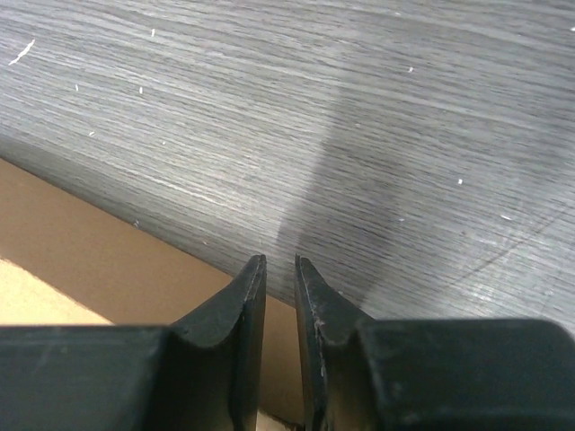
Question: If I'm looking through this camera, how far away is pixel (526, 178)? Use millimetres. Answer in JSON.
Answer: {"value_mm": 127}

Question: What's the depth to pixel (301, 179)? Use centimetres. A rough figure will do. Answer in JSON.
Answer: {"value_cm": 16}

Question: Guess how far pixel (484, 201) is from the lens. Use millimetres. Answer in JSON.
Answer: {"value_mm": 134}

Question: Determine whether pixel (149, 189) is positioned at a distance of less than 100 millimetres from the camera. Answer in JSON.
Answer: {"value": false}

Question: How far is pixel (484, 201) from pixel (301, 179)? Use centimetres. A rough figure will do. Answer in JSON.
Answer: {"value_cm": 7}

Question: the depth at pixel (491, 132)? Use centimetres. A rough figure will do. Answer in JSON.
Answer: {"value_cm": 13}

